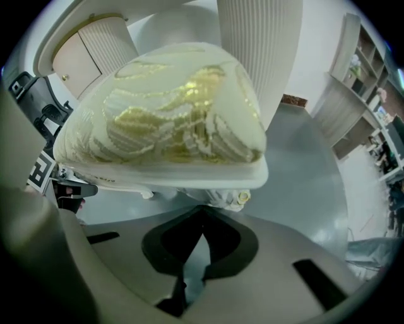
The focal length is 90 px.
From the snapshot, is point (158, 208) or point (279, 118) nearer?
point (158, 208)

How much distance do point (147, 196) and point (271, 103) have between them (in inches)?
26.32

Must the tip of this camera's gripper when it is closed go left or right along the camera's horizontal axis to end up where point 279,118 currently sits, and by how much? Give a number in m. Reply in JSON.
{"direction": "right", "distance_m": 0.549}

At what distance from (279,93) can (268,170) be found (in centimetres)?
34.1

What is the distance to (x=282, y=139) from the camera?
46.3 cm

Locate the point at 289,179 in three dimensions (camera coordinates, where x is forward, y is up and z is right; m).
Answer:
(0.365, -0.096, 0.423)

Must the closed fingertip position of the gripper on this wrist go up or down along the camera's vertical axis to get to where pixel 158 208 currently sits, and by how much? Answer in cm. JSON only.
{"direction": "down", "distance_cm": 16.5}

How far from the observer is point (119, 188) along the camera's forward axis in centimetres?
25.5

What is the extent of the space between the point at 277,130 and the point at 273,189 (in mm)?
379

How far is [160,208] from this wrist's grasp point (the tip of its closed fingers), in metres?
0.371

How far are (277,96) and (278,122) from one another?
32.1 centimetres

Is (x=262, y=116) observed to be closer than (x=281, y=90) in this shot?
No

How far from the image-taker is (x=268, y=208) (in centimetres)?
32.3

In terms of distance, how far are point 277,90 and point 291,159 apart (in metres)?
0.357

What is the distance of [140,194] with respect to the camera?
1.390 ft

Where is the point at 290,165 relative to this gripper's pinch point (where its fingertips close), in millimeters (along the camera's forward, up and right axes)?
(288, 26, 464)

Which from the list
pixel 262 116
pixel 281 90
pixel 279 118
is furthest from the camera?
pixel 279 118

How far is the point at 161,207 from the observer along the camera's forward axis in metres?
0.382

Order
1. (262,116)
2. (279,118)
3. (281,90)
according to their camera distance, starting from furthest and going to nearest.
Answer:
(279,118) → (262,116) → (281,90)

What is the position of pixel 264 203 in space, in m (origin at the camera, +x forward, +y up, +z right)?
(0.337, -0.177, 0.256)

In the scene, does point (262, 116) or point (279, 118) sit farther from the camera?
point (279, 118)

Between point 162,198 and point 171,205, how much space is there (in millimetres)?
52

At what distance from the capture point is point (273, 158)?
0.423m

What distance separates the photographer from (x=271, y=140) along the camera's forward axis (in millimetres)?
471

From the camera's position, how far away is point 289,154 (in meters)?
0.421

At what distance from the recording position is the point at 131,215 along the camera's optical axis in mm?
380

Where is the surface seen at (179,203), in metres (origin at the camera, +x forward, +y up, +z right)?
(0.382, -0.182, -0.102)
